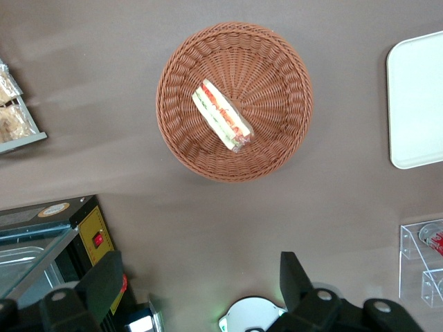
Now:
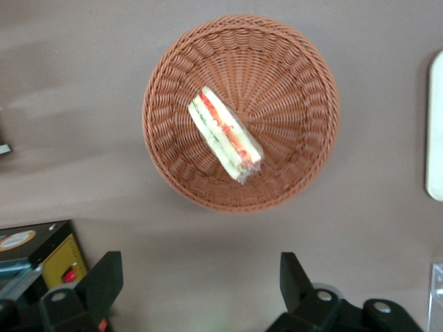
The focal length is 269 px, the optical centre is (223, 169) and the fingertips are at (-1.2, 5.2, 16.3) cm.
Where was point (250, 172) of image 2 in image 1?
[242, 143]
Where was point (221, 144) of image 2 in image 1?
[219, 124]
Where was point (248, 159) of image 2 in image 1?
[240, 133]
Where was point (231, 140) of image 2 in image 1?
[227, 120]
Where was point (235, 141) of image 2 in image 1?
[230, 120]
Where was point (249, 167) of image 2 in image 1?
[241, 139]
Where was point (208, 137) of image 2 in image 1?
[208, 118]
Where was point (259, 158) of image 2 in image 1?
[249, 133]
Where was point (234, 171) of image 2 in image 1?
[230, 143]
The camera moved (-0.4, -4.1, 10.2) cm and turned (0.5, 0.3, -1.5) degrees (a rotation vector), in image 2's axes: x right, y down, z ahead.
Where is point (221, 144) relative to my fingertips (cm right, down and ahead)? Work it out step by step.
Same point in image 1: (219, 124)
Lens distortion: small
With the camera's turn undone = (219, 124) rotated by (-0.5, -0.3, 1.5) degrees = (219, 126)
Shift in y = 126 - 144 = -18 px
Pixels from centre = 126 - 169 = -43 px
Depth = (focal length * move down - pixels from centre * move ahead) / shift = (269 * (-4.1) - (-43) * 10.2) / (-18) = (-1102.9 - (-438.6)) / (-18) = -664.3 / (-18) = 36.9 cm
Right of the camera = (x - centre x) * depth / focal length = (221 - 223) * 36.9 / 269 = -0.3 cm
Down from the camera = (y - centre y) * depth / focal length = (144 - 169) * 36.9 / 269 = -3.4 cm
From the fingertips = (right, down, depth) - fingertips = (-0.3, -3.4, 36.9) - (-1.2, 5.2, 16.3) = (0.9, -8.6, 20.6) cm
Between the fingers? no
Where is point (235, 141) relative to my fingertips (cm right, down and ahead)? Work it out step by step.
Same point in image 1: (230, 120)
Lens distortion: small
With the camera's turn undone = (230, 120) rotated by (-0.5, -0.3, 1.5) degrees = (230, 123)
Shift in y = 123 - 141 = -18 px
Pixels from centre = 123 - 169 = -46 px
Depth = (focal length * move down - pixels from centre * move ahead) / shift = (269 * (-4.1) - (-46) * 10.2) / (-18) = (-1102.9 - (-469.2)) / (-18) = -633.7 / (-18) = 35.2 cm
Right of the camera = (x - centre x) * depth / focal length = (235 - 223) * 35.2 / 269 = 1.6 cm
Down from the camera = (y - centre y) * depth / focal length = (141 - 169) * 35.2 / 269 = -3.7 cm
From the fingertips = (right, down, depth) - fingertips = (1.6, -3.7, 35.2) - (-1.2, 5.2, 16.3) = (2.8, -8.9, 18.9) cm
Between the fingers? no
